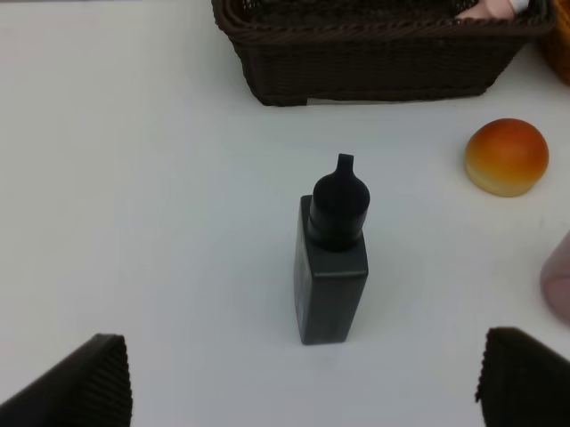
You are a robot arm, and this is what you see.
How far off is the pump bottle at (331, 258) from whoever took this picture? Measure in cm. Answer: 28.6
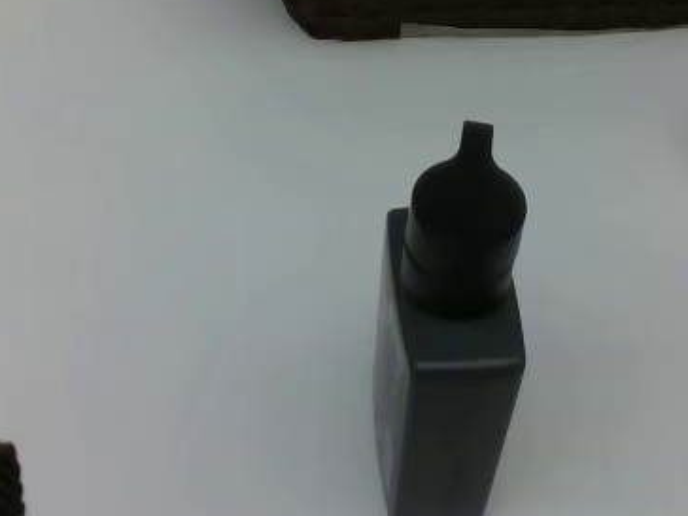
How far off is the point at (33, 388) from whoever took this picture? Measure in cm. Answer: 41.7
